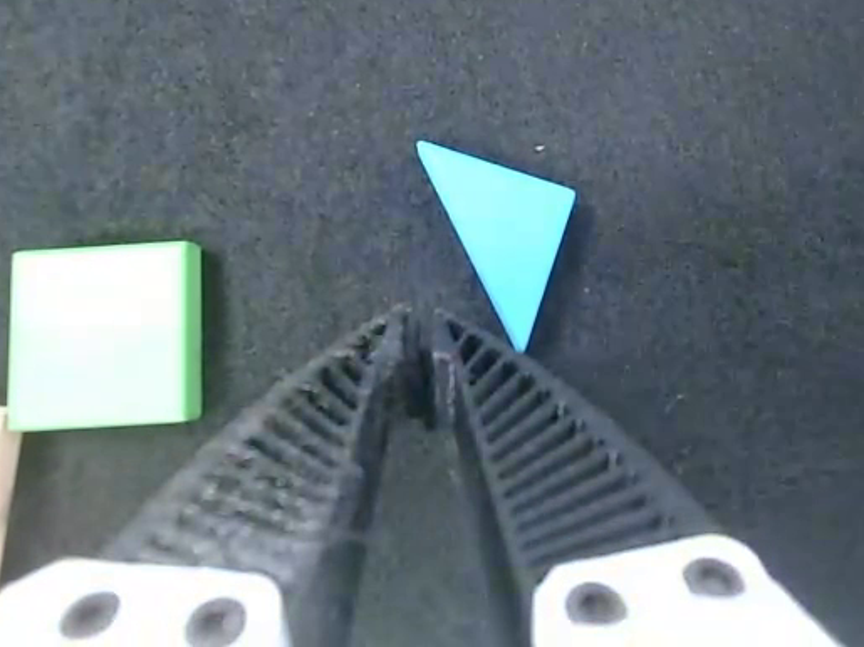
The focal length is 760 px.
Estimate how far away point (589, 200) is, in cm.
16.1
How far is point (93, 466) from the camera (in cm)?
15.6
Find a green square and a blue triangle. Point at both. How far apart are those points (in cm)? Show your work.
Green square: pixel (103, 336), depth ≈ 15.1 cm
Blue triangle: pixel (497, 237), depth ≈ 15.2 cm
Gap in the image plane ≈ 8.0 cm
Depth gap = 15.2 − 15.1 = 0.1 cm
Total distance = √(gap in the image plane² + depth gap²) = √(8.0² + 0.1²) = 8.0 cm
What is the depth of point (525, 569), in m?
0.079
